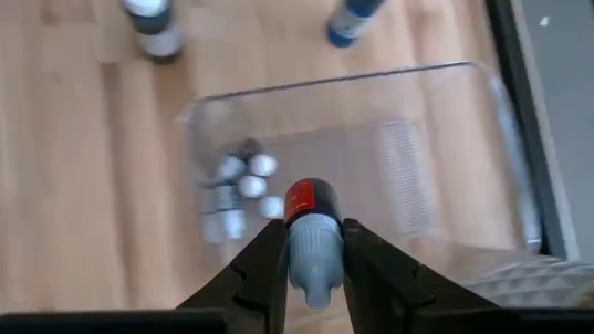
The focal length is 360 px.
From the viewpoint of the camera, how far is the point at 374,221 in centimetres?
35.2

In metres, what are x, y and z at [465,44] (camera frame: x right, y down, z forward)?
(0.181, -0.132, 0.397)

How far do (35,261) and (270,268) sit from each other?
30.8 centimetres

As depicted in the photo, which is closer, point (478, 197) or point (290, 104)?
point (290, 104)

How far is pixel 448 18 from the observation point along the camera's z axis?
1.303ft

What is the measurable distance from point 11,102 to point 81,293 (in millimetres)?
176

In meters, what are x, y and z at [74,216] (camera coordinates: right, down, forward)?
(-0.191, 0.042, 0.299)

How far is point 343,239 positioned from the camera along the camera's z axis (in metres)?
0.10

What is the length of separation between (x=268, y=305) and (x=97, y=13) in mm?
357

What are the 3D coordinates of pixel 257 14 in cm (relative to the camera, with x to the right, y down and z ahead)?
(-3.9, -15.0, 35.4)

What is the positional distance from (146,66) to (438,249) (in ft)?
1.08

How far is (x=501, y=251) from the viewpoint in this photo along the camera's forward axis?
0.37m

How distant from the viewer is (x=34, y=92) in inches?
11.94

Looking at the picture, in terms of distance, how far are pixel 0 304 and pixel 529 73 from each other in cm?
54.2

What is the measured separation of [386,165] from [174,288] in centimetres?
23.0

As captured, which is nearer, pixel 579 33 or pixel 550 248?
pixel 550 248

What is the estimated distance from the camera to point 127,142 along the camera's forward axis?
0.32 meters

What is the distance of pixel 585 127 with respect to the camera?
0.47 metres

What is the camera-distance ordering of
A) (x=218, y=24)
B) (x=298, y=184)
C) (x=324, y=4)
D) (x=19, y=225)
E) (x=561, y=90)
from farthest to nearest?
(x=561, y=90)
(x=324, y=4)
(x=218, y=24)
(x=19, y=225)
(x=298, y=184)

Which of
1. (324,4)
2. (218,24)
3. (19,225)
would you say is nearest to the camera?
(19,225)

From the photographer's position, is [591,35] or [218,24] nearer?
[218,24]

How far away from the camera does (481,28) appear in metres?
0.40

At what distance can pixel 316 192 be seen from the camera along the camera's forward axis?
12.0cm
